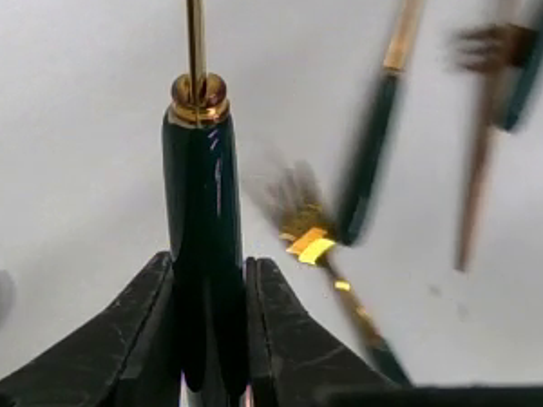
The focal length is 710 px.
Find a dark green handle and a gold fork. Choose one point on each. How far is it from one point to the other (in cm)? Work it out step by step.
Dark green handle: pixel (196, 154), depth: about 9.9 cm
Gold fork: pixel (294, 205), depth: about 32.8 cm
Difference across the image: about 3.3 cm
Depth difference = 32.8 - 9.9 = 22.9 cm
Straight-line distance = sqrt(difference across the image^2 + depth difference^2) = sqrt(3.3^2 + 22.9^2) = 23.1 cm
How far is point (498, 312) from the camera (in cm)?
40.7
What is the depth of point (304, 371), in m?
0.085
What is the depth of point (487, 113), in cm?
36.9
